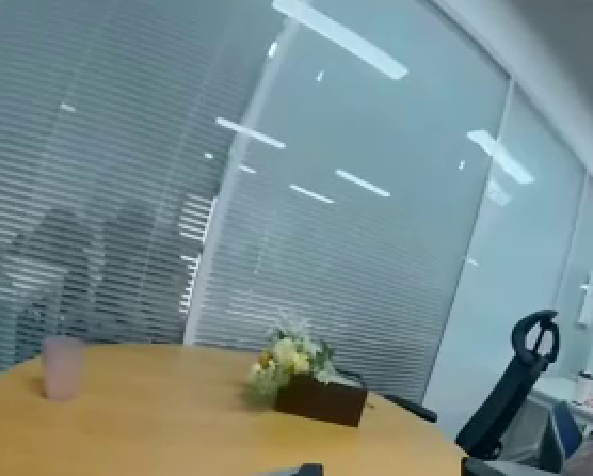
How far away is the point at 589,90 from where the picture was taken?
5.913 ft

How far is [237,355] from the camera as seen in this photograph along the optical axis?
3.241ft

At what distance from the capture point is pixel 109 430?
43.8cm

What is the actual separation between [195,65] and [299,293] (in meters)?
0.808

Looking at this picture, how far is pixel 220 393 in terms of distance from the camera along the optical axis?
0.676 metres

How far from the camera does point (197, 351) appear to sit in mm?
934

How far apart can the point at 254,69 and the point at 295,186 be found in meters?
0.407

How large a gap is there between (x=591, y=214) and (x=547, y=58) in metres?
1.244

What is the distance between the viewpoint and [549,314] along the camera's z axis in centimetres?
68.2

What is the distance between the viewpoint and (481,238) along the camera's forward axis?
4.617 feet

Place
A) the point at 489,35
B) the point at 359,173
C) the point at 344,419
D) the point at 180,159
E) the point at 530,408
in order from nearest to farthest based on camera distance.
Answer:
the point at 344,419, the point at 180,159, the point at 359,173, the point at 489,35, the point at 530,408

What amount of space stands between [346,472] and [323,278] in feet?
2.423

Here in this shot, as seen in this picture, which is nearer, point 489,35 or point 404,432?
point 404,432

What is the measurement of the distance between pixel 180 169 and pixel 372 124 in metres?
0.685

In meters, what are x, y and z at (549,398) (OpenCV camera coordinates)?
(1.274, 0.792, 1.177)

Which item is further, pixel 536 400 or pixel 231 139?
pixel 536 400

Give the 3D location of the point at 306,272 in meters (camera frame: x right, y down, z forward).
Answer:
(0.031, 0.117, 1.126)

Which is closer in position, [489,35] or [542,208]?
[489,35]

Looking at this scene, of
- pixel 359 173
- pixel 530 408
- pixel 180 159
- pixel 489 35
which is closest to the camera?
pixel 180 159

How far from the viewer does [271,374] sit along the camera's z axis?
0.641 metres

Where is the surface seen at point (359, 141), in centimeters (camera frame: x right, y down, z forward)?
(21.9, -35.7, 117.6)

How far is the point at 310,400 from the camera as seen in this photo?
0.646m

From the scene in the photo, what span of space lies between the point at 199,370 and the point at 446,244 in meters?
1.112
